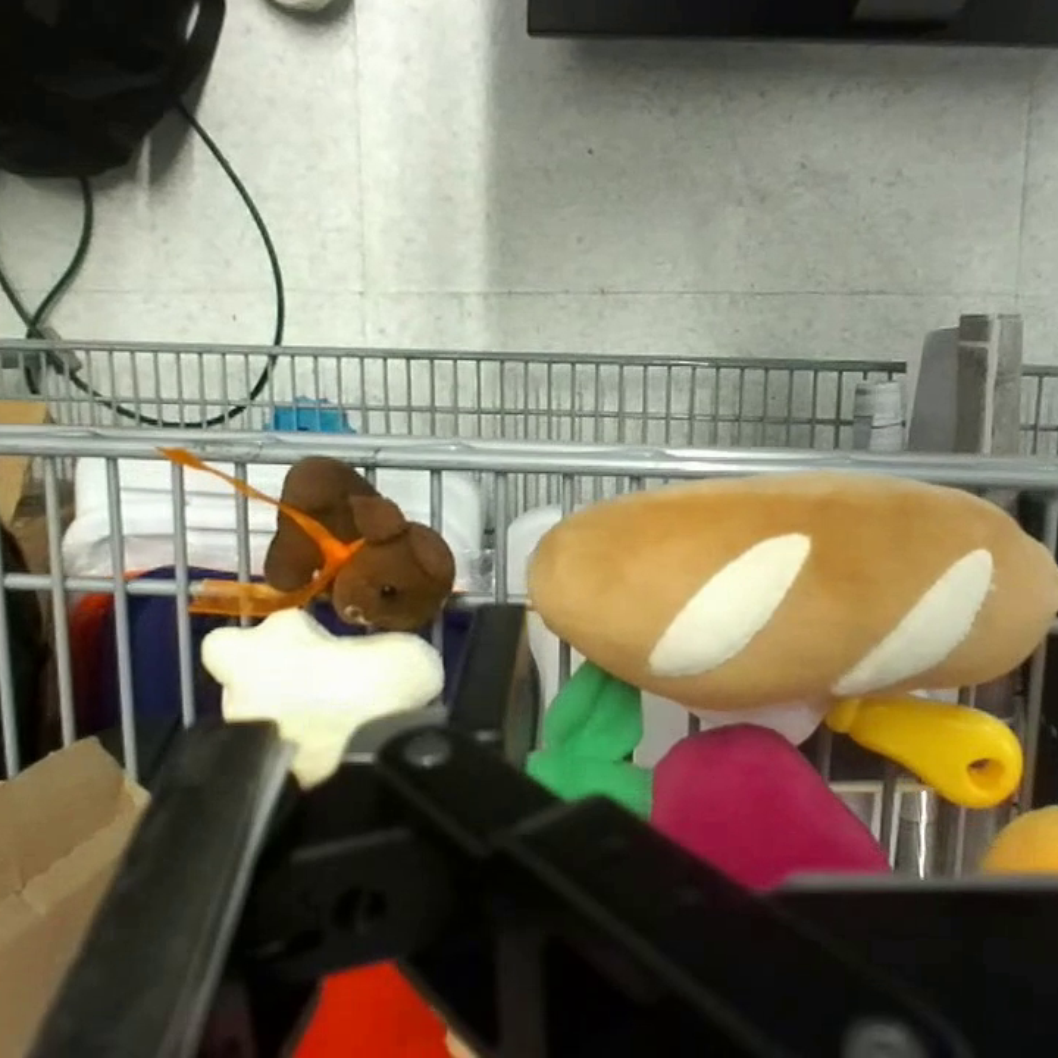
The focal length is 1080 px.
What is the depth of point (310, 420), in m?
1.003
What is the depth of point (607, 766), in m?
0.321
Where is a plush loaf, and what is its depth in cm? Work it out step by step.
Pixel: (795, 587)
Opposite edges: (788, 473), (803, 703)
Size in the image = sqrt((803 - 788)^2 + (703 - 473)^2) = 230 px
Real size ≈ 5.9 cm
Distance = focal length * real size / size in the image = 1080 * 5.9 / 230 = 27.7 cm
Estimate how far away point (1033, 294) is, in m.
0.998
